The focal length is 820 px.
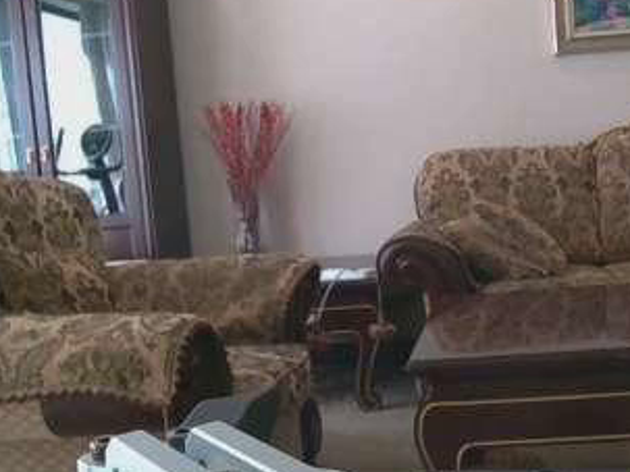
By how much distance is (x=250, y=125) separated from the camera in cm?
382.0

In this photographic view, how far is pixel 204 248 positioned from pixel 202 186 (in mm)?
294

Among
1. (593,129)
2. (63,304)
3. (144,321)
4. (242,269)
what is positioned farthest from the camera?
(593,129)

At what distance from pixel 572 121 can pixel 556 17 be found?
47.2 cm

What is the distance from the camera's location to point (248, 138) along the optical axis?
3.790 meters

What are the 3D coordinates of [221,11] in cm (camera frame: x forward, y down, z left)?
(386.6, -104.4, 42.4)

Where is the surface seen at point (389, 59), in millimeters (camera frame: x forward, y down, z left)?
(3720, -809, -347)

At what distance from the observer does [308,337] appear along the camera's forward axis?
8.465 ft

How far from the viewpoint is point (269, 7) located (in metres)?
3.817

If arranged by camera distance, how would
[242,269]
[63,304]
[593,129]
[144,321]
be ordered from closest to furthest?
[144,321]
[63,304]
[242,269]
[593,129]

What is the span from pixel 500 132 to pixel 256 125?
1.112 meters

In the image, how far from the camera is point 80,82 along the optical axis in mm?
3649

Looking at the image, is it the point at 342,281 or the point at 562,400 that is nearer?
the point at 562,400

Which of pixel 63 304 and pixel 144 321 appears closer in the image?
pixel 144 321

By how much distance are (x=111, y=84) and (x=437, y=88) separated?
1413 mm

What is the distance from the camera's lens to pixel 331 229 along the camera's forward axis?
3.848 metres

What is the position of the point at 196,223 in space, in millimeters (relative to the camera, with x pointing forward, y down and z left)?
(3983, -61, 545)

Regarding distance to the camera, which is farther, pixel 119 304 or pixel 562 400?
pixel 119 304

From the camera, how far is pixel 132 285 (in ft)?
8.273

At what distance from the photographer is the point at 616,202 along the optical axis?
327.2 centimetres

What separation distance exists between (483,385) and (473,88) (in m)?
2.212

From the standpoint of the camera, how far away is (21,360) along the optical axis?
60.64 inches

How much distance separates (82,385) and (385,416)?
166.3cm
